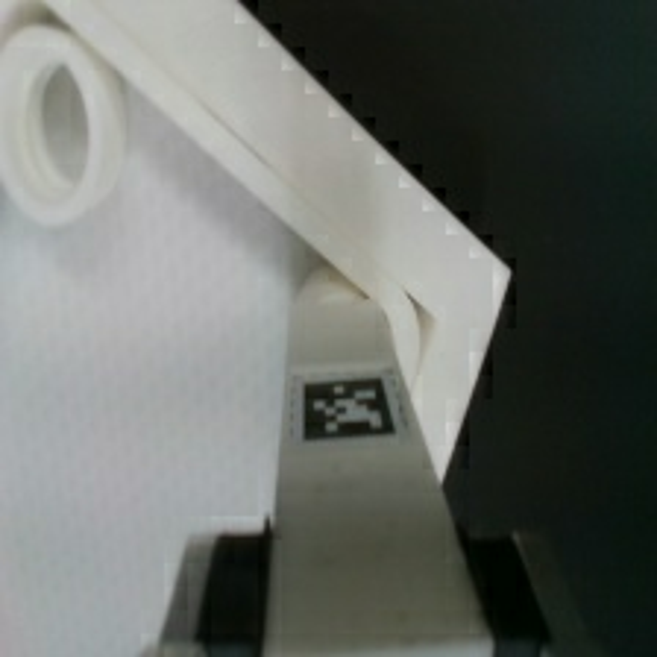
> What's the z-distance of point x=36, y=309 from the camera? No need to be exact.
18 cm.
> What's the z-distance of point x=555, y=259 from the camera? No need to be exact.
19 cm.
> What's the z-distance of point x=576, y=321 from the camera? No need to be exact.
20 cm.
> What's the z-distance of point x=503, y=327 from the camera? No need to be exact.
20 cm.
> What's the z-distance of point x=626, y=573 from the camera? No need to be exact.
22 cm.
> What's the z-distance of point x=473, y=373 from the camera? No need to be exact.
17 cm.
